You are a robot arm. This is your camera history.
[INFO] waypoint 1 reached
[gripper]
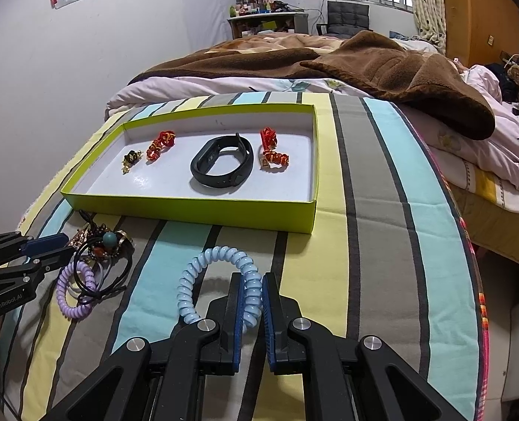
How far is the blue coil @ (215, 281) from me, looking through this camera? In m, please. 0.145 m.
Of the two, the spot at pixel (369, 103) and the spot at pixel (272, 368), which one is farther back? The spot at pixel (369, 103).
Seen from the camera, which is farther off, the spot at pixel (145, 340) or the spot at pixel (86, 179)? The spot at pixel (86, 179).
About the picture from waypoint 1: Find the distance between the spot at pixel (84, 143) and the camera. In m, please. 1.036 m.
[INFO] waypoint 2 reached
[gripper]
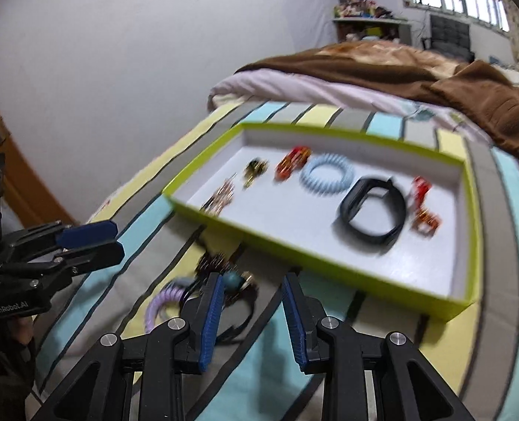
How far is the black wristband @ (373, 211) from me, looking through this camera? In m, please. 0.181 m.
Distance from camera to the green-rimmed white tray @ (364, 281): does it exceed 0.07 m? Yes.
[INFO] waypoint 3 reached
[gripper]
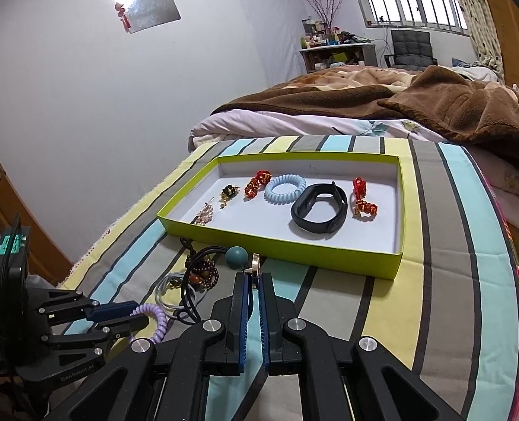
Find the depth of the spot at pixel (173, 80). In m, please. 1.240 m.
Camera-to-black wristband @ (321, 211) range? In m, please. 0.244 m.
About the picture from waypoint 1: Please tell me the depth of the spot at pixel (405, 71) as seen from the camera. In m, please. 0.385 m.
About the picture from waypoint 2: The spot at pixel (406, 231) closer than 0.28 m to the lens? Yes.
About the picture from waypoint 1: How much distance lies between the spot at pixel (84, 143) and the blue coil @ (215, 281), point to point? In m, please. 1.433 m.
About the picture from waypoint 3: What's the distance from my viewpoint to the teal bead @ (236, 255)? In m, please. 0.127 m.
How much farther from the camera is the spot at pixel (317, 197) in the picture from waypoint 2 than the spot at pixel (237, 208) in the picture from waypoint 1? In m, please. 0.053 m.
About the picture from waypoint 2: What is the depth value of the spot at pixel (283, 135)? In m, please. 0.271 m.
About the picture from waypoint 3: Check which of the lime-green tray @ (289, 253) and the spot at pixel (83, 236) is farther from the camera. The spot at pixel (83, 236).
